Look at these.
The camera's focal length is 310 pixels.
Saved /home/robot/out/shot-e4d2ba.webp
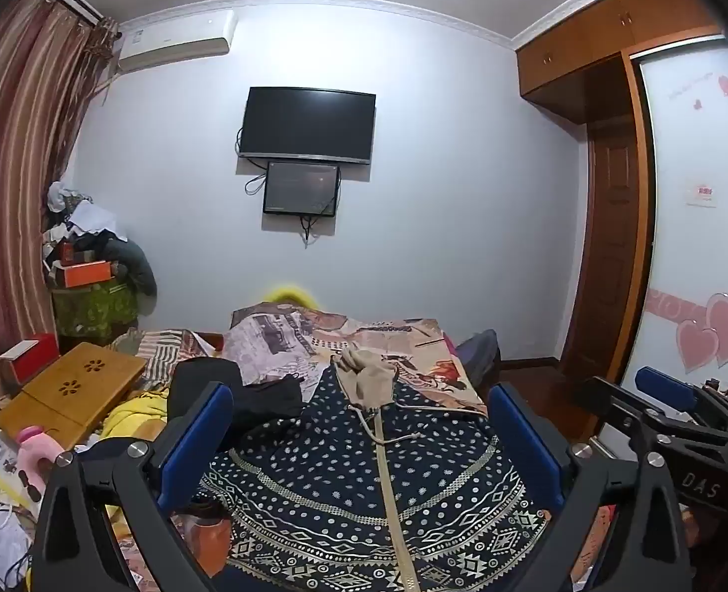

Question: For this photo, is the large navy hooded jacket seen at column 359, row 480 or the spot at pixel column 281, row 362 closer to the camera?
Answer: The large navy hooded jacket seen at column 359, row 480 is nearer the lens.

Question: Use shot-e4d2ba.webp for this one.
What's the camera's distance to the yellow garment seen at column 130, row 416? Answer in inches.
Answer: 17.3 inches or so.

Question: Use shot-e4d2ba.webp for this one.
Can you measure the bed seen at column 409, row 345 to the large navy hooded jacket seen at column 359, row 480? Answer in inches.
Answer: 25.3 inches

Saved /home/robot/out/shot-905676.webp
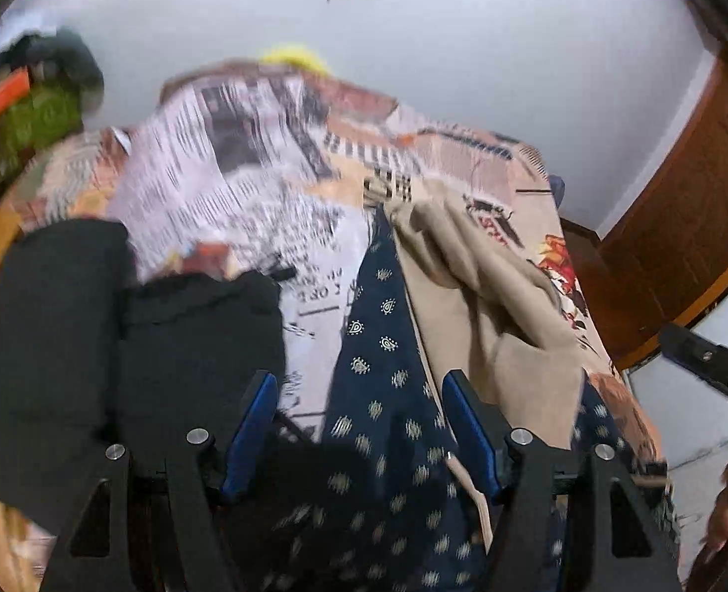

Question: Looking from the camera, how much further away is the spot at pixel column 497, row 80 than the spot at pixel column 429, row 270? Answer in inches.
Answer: About 28.9 inches further away.

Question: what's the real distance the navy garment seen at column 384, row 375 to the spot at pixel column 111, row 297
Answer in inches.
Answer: Roughly 8.3 inches in a straight line.

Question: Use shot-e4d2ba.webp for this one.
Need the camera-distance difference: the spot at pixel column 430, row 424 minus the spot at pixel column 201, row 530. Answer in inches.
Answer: That's about 7.9 inches.

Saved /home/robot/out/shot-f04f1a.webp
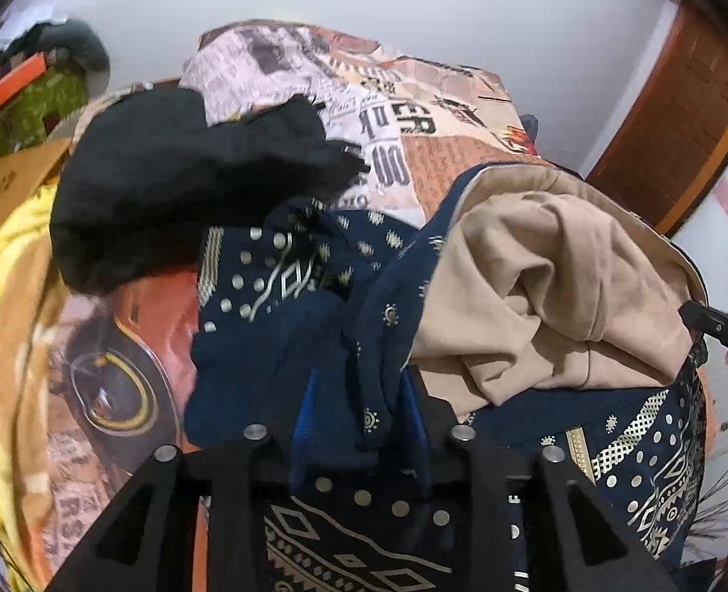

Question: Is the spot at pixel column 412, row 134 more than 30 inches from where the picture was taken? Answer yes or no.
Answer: No

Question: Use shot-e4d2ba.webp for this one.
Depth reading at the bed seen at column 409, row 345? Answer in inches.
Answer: 39.8 inches, roughly.

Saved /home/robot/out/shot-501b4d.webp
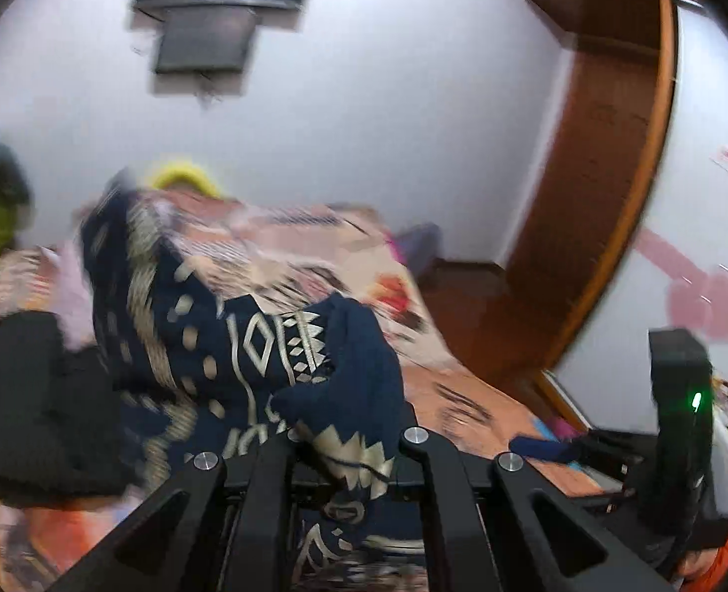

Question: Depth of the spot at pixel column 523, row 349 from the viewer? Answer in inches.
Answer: About 57.3 inches.

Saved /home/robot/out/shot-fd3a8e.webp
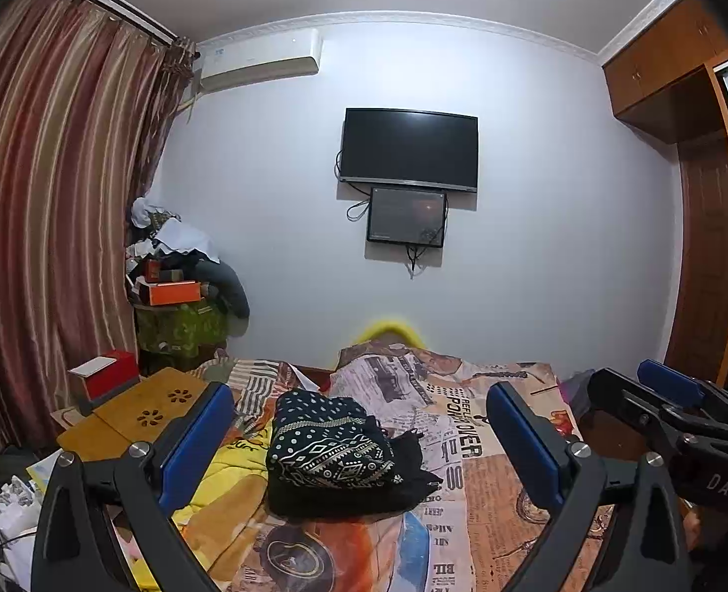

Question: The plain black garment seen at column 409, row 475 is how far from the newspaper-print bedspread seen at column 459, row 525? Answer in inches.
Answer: About 5.3 inches apart.

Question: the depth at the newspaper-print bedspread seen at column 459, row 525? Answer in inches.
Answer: Its depth is about 14.1 inches.

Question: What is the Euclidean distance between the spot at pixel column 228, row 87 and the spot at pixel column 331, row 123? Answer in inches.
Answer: They're about 33.7 inches apart.

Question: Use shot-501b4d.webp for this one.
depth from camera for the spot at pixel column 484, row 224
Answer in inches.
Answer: It's about 75.8 inches away.

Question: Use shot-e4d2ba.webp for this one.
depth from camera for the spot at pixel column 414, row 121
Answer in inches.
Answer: 62.9 inches.

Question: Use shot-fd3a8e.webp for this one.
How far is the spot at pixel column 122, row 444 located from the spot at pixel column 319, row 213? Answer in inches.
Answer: About 56.7 inches, straight-line.

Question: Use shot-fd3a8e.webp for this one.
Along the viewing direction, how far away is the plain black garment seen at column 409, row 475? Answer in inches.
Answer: Somewhere near 18.3 inches.

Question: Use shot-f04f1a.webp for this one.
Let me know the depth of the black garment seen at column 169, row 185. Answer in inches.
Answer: 6.2 inches.

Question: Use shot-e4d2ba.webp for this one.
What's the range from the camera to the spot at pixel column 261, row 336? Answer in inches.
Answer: Approximately 33.6 inches.

